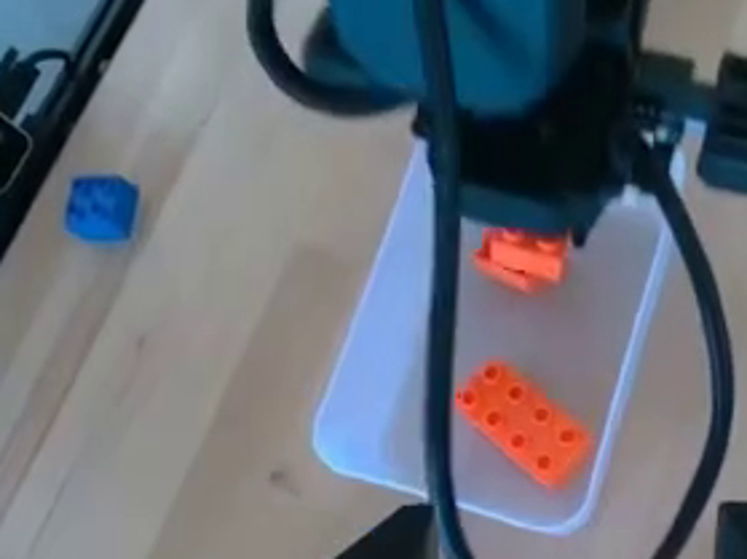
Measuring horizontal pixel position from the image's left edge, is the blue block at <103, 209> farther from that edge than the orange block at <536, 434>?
No

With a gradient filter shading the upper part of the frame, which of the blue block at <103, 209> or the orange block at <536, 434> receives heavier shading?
The blue block

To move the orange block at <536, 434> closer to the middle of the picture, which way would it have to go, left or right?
Left

